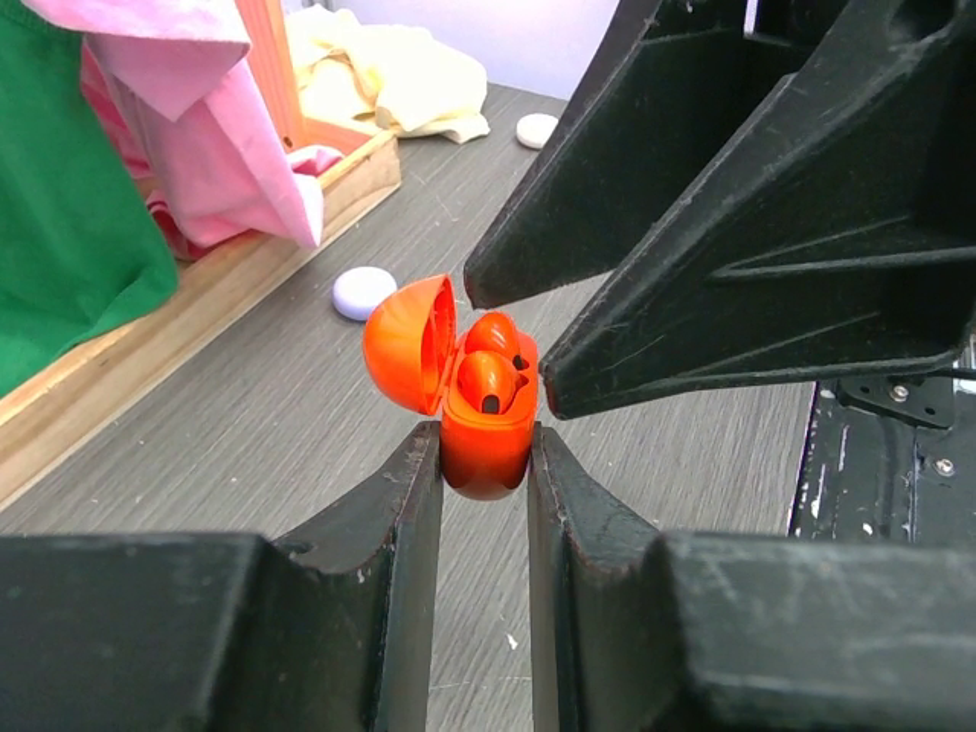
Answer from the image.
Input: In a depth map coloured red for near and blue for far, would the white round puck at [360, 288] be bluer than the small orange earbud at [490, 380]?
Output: Yes.
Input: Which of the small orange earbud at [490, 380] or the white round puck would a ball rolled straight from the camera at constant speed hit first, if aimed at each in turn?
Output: The small orange earbud.
